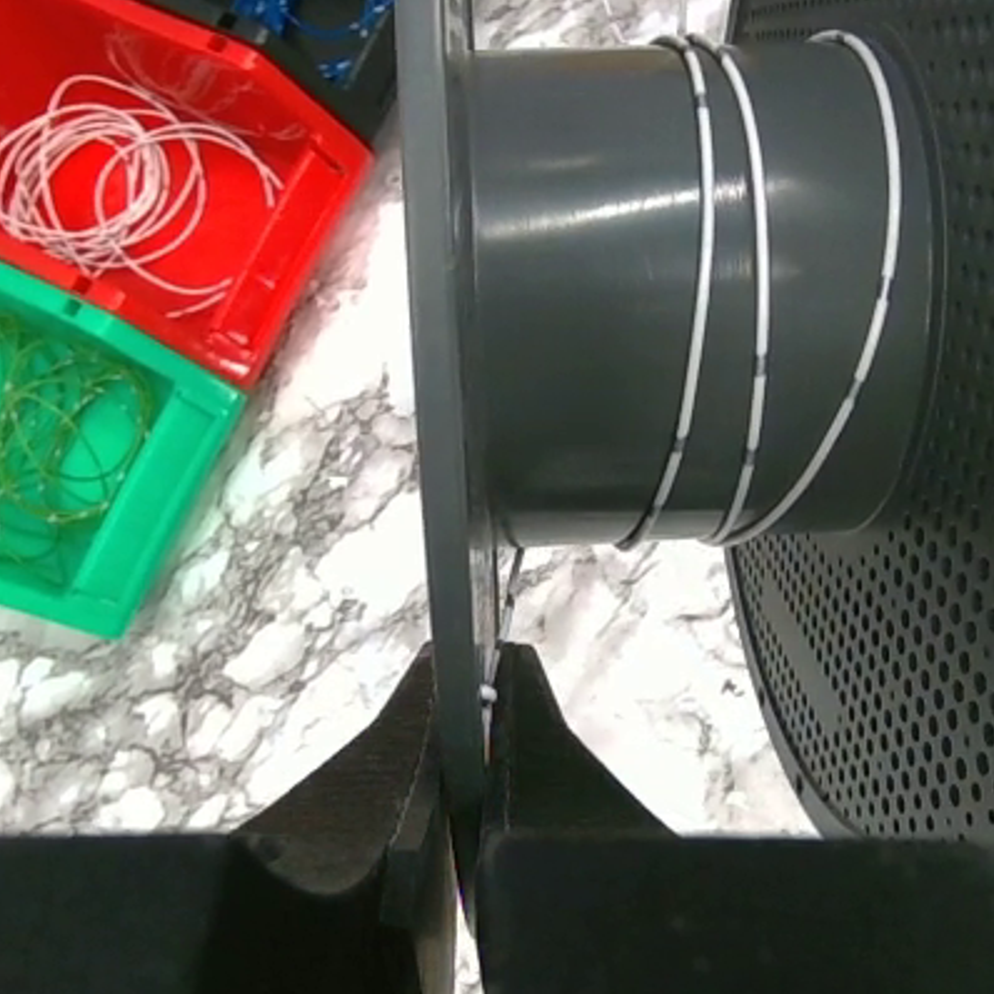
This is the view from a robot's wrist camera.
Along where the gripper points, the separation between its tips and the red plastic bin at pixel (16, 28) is 15 inches.
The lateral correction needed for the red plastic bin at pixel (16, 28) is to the left.
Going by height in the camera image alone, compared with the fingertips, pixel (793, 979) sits lower.
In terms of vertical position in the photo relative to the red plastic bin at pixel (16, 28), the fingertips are further down.
